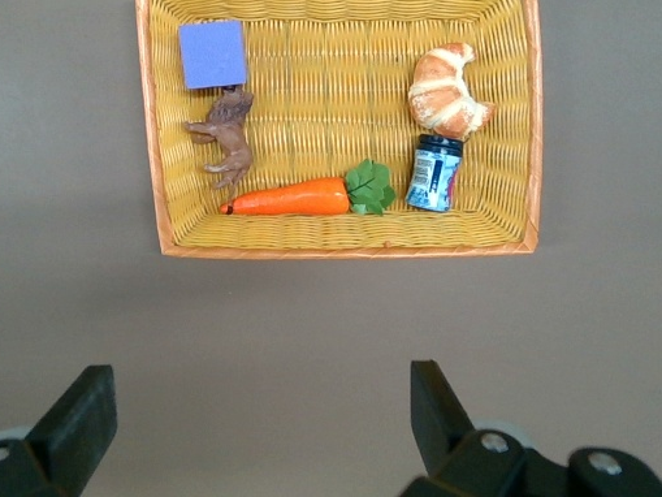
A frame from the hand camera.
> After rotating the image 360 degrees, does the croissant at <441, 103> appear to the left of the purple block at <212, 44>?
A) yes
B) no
B
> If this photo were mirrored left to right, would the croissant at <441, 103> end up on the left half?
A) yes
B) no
A
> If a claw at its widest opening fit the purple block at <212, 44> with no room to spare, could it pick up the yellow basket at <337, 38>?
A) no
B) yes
A
